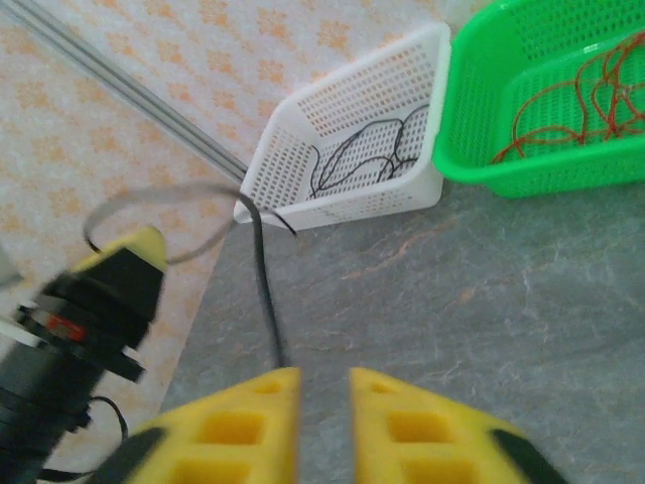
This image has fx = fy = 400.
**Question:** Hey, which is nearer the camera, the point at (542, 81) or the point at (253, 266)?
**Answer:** The point at (542, 81)

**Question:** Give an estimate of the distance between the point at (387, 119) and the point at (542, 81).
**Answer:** 9.2 in

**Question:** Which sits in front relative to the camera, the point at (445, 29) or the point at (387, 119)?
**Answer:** The point at (445, 29)

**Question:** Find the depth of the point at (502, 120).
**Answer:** 19.7 in

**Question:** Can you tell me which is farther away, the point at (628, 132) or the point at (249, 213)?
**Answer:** The point at (249, 213)

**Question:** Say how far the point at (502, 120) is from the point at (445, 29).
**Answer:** 5.4 in

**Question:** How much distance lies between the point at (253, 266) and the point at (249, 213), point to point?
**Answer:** 5.2 in

